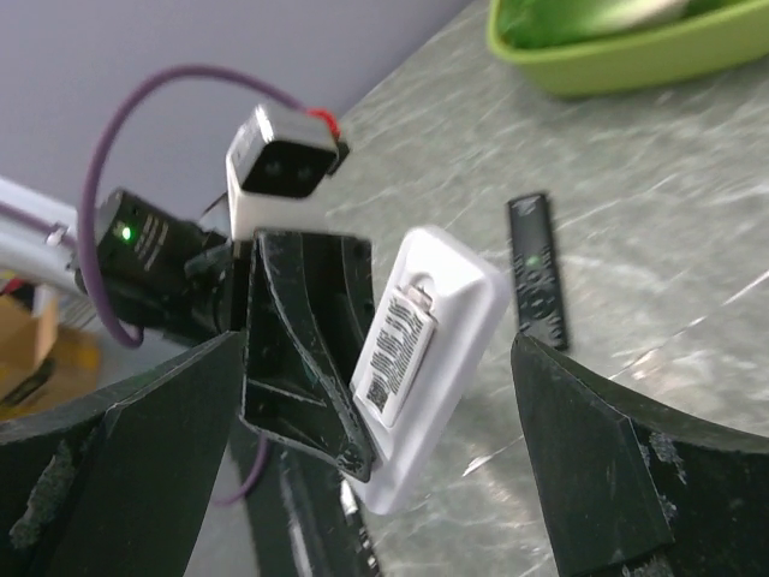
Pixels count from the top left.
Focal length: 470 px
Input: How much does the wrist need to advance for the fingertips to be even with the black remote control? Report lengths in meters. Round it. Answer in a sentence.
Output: For the fingertips to be even with the black remote control, the arm must advance 0.20 m.
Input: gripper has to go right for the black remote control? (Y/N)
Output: Y.
